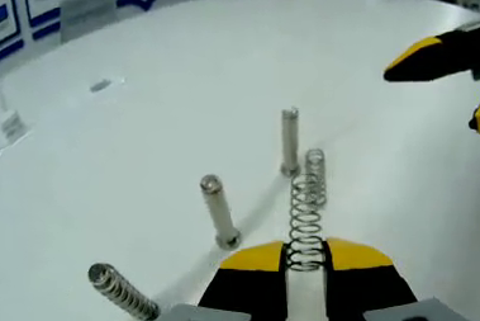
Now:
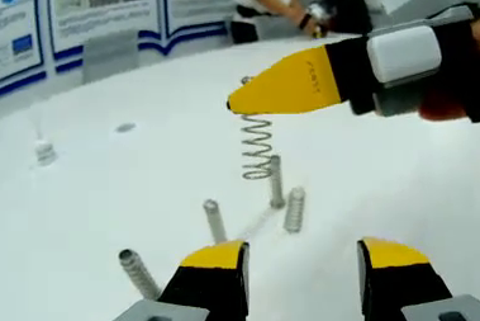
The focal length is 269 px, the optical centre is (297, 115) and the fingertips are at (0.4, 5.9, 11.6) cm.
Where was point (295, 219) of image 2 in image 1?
[315, 187]
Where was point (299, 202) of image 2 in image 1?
[317, 167]
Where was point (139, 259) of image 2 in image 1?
[119, 275]
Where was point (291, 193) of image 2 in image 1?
[307, 156]
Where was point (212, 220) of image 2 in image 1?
[213, 202]
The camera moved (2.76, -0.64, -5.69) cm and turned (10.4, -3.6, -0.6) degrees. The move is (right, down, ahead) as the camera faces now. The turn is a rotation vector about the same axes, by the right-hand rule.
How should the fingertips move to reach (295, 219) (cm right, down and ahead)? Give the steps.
Match in image 1: (315, 187)
Lens distortion: small
Corrected for the turn = (315, 187) rotated by (-10.4, 3.6, 0.6) degrees = (333, 244)
Disparity in x = 333 - 295 = 38 px
Pixels from centre = 333 - 297 = 36 px
Depth = (focal length × move right - pixels from centre × move ahead) / disparity = (269 × 2.76 - 36 × (-5.69)) / 38 = (742.44 - (-204.84)) / 38 = 947.28 / 38 = 24.9 cm
Right of the camera ≈ -0.2 cm
Down from the camera ≈ 10.1 cm
Offset = (right, down, depth) - fingertips = (-0.2, 10.1, 24.9) - (0.4, 5.9, 11.6) = (-0.6, 4.2, 13.3) cm
Between the fingers? no
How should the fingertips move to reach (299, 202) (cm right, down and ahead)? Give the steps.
Match in image 1: (317, 167)
Lens distortion: small
Corrected for the turn = (317, 167) rotated by (-10.4, 3.6, 0.6) degrees = (335, 221)
Disparity in x = 335 - 299 = 36 px
Pixels from centre = 335 - 297 = 38 px
Depth = (focal length × move right - pixels from centre × move ahead) / disparity = (269 × 2.76 - 38 × (-5.69)) / 36 = (742.44 - (-216.22)) / 36 = 958.66 / 36 = 26.6 cm
Right of the camera ≈ 0.2 cm
Down from the camera ≈ 8.9 cm
Offset = (right, down, depth) - fingertips = (0.2, 8.9, 26.6) - (0.4, 5.9, 11.6) = (-0.2, 3.0, 15.0) cm
Between the fingers? no
